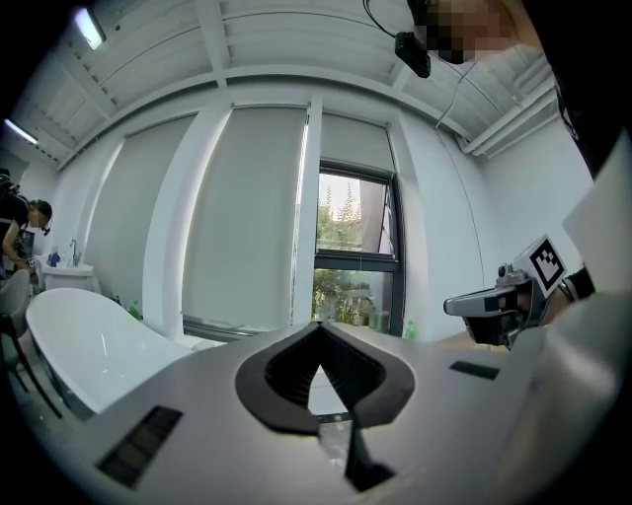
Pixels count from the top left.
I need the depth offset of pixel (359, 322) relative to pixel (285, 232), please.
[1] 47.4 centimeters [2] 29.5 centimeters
1
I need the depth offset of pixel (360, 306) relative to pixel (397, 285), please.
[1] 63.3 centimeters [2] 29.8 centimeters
2
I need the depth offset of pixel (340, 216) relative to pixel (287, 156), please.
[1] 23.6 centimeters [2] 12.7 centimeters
1
